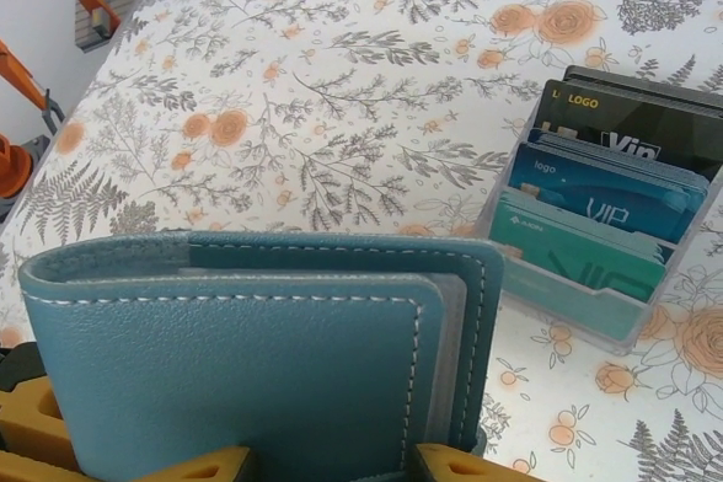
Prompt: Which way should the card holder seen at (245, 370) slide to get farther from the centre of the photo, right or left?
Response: Left

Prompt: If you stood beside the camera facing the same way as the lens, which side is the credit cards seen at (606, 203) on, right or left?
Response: Right

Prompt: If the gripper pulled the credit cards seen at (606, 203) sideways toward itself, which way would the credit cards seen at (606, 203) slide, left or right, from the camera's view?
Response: Left

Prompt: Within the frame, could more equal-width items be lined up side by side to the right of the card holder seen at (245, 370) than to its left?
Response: Yes

